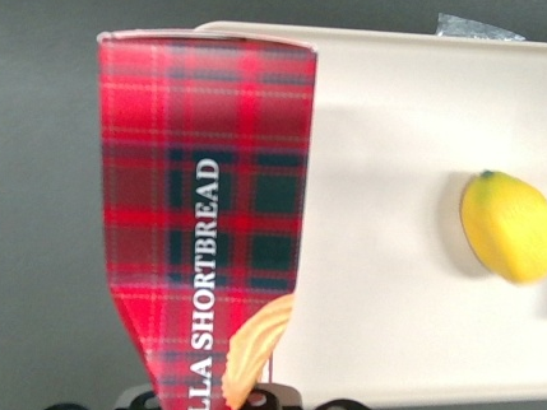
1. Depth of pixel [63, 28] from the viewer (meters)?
Roughly 0.291 meters
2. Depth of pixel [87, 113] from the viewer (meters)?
Roughly 0.302 meters
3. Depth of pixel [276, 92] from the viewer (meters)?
Roughly 0.090 meters
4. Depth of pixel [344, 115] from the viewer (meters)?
Roughly 0.331 meters
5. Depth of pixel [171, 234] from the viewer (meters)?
Roughly 0.096 meters
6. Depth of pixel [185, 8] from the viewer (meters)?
Roughly 0.302 meters
